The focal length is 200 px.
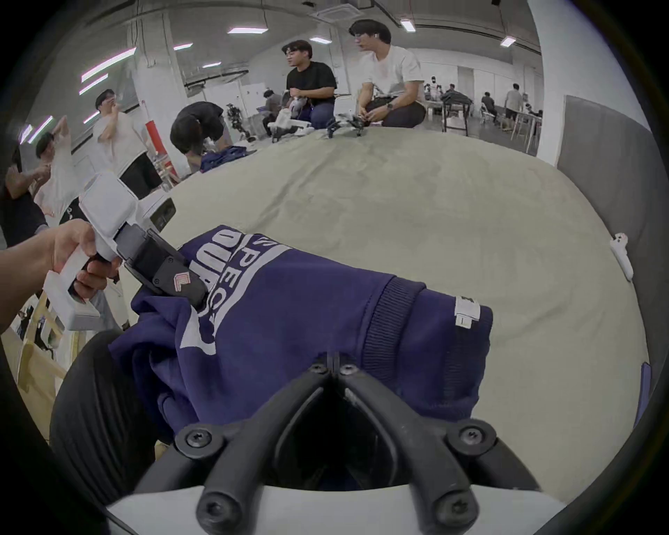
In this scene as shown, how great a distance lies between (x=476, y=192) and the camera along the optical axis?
288 mm

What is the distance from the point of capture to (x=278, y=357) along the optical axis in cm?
11.7

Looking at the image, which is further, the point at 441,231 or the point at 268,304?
the point at 441,231

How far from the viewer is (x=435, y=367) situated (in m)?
0.096

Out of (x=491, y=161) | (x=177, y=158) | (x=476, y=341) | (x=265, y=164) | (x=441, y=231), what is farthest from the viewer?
(x=177, y=158)

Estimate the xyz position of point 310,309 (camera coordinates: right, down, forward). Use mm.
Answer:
(-16, 28, 129)

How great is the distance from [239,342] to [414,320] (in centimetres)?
12.3

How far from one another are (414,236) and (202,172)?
3.816 feet

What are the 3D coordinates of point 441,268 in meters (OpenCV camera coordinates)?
(0.116, 0.001, 0.196)

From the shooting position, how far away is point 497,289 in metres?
0.163

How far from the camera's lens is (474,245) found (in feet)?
0.682

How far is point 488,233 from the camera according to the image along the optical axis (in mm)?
218

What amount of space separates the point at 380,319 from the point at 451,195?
0.959 feet

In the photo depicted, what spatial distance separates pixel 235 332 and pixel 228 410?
0.060m

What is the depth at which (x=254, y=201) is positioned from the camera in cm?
38.0

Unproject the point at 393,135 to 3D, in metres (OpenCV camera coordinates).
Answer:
(0.221, -0.500, 0.619)

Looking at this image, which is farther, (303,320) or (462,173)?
(462,173)

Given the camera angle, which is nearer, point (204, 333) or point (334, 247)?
point (204, 333)

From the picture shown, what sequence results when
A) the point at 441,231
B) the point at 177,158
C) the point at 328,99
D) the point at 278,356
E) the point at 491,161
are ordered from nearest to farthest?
the point at 278,356
the point at 441,231
the point at 491,161
the point at 328,99
the point at 177,158

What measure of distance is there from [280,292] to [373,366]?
8.3cm

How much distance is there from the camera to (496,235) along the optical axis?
213 millimetres

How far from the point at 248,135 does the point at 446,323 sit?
454.3 centimetres

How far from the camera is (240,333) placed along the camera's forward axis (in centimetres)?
13.5
